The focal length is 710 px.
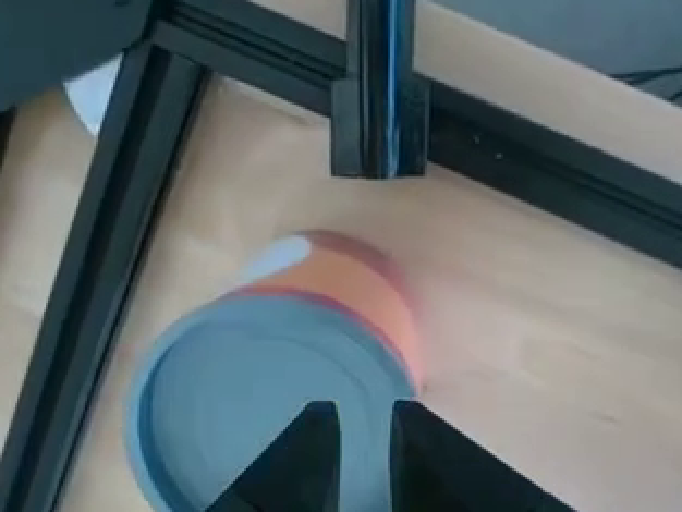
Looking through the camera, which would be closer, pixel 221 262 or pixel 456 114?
pixel 456 114

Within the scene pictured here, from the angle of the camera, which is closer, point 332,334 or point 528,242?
point 332,334

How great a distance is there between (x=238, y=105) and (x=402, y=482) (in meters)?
0.143

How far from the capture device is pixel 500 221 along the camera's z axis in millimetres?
209

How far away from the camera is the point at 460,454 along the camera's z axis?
84mm

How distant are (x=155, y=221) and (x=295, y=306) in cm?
9.6

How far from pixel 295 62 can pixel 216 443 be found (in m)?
0.105

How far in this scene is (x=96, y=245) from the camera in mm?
209

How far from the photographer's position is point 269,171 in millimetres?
212

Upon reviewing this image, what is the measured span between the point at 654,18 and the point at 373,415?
80.5 centimetres

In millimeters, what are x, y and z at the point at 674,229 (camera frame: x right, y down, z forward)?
(88, -7, 194)

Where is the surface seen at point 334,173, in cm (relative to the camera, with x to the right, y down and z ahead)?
(-0.2, -2.2, 19.0)

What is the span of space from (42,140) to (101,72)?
0.112 ft

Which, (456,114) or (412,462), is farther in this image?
(456,114)

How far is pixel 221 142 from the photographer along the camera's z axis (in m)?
0.211

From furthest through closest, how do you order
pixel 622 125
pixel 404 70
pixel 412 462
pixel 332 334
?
pixel 622 125 > pixel 404 70 > pixel 332 334 > pixel 412 462

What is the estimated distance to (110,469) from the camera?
0.239 m

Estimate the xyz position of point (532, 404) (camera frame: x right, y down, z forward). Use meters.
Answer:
(0.059, 0.046, 0.220)

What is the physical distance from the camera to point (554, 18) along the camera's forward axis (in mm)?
817

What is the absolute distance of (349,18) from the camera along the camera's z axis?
18.0 cm

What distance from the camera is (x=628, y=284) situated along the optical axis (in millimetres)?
209

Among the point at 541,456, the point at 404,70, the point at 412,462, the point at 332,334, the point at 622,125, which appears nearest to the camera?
the point at 412,462

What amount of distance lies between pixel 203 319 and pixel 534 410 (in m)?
0.125
